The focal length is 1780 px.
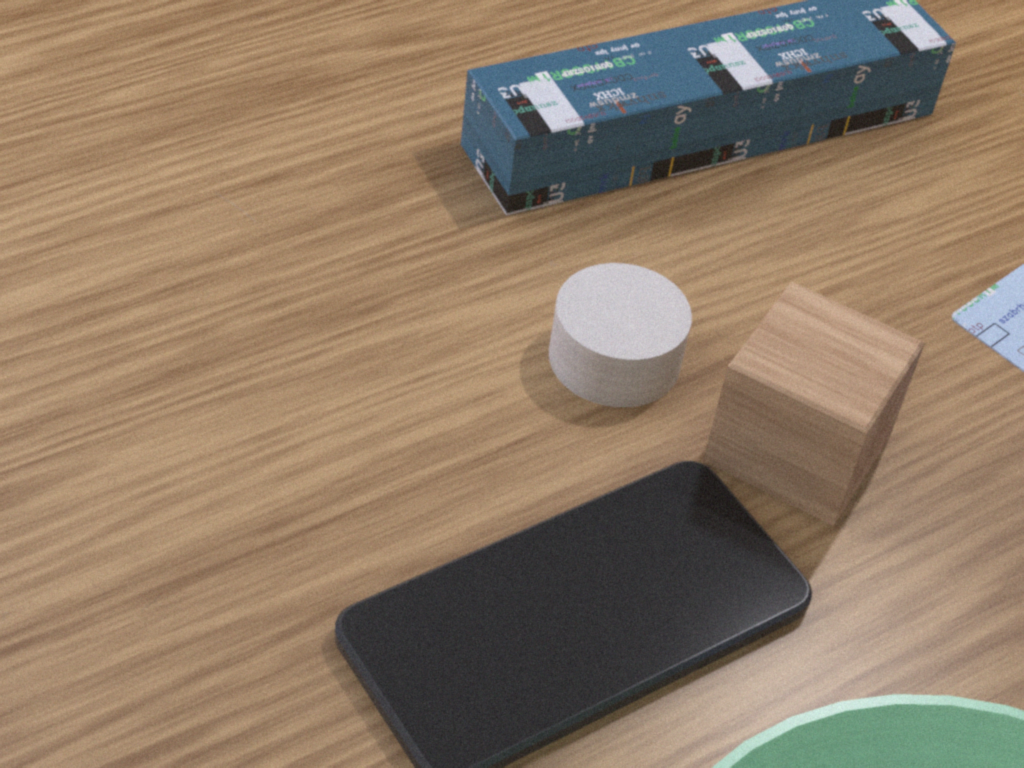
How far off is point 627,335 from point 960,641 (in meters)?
0.152

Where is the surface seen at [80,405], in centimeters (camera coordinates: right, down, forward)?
(-14.8, 0.7, 60.9)

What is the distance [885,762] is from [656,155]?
0.293m

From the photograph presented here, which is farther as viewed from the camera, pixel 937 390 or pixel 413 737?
pixel 937 390

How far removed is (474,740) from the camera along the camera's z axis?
20.62 inches

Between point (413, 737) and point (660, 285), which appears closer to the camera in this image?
point (413, 737)

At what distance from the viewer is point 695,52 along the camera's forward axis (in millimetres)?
714

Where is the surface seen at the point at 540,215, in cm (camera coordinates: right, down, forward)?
(1.1, -6.6, 69.7)

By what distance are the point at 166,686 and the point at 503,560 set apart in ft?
0.368

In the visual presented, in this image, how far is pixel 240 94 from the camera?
2.399 ft

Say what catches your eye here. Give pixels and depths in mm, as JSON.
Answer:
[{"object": "phone", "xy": [569, 619], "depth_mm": 557}, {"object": "box", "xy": [698, 96], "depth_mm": 694}]

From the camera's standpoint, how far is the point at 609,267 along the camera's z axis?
0.644 metres

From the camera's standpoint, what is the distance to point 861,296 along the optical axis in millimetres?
682

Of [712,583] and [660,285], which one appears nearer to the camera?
[712,583]

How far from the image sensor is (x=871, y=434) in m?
0.579

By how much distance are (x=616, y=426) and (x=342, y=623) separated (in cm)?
13.2

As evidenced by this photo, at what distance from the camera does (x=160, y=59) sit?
742mm

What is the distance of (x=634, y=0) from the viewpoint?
2.632 feet
